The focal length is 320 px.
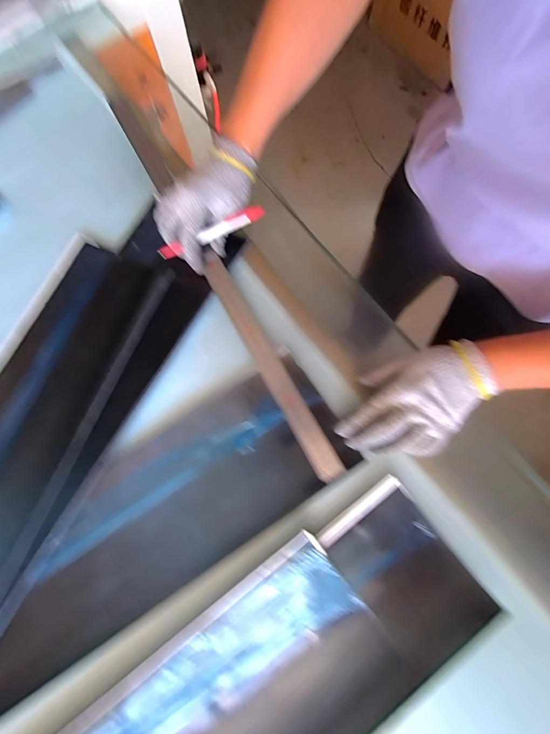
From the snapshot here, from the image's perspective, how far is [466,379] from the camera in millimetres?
334

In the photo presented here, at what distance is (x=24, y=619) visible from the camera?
13.06 inches

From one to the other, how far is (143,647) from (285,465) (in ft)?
0.752

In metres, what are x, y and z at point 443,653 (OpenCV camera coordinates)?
(0.158, 0.268, 0.296)

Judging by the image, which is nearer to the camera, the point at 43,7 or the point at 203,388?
the point at 203,388

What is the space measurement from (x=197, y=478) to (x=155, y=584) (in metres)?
0.115

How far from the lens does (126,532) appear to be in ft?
1.152

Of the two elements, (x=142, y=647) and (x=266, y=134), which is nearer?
(x=142, y=647)

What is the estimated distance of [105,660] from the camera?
32.1 centimetres

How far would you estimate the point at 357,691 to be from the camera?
310mm

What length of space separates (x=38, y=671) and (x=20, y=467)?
0.205m

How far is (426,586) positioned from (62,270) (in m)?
0.577

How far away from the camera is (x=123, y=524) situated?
35.3cm

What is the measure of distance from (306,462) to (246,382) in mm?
116

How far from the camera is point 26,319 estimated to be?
41.3 cm

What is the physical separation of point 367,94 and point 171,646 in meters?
2.099

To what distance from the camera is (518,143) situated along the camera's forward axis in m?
0.222

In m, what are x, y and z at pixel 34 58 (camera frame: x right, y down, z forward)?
(-0.424, -0.545, 0.558)

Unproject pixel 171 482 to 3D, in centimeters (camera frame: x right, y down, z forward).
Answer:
(-11.7, 13.1, 35.8)

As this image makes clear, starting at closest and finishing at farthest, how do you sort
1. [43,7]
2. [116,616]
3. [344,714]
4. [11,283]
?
[344,714]
[116,616]
[11,283]
[43,7]

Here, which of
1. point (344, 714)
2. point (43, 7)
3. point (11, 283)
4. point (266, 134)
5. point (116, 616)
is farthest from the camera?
point (43, 7)

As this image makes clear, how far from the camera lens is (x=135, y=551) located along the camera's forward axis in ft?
1.139

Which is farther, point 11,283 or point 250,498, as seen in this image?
point 11,283
